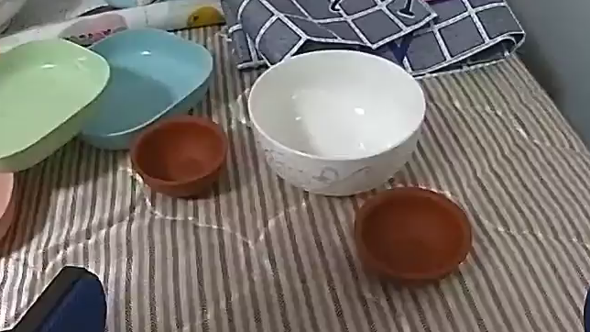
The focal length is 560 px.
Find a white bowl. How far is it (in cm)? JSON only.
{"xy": [336, 117], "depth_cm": 43.2}
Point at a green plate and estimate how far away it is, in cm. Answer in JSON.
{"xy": [21, 105], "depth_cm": 41.8}
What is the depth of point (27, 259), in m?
0.339
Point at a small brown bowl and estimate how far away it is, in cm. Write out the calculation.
Location: (413, 237)
Edge pixels: (355, 236), (471, 236)
Apparent size = 471 − 355 = 116 px
Real size ≈ 7.2 cm
Distance from the camera = focal length × real size / apparent size = 560 × 7.2 / 116 = 34.8 cm
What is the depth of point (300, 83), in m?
0.429
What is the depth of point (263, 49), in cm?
46.6
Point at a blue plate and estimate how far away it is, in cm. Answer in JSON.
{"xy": [158, 71], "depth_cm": 50.3}
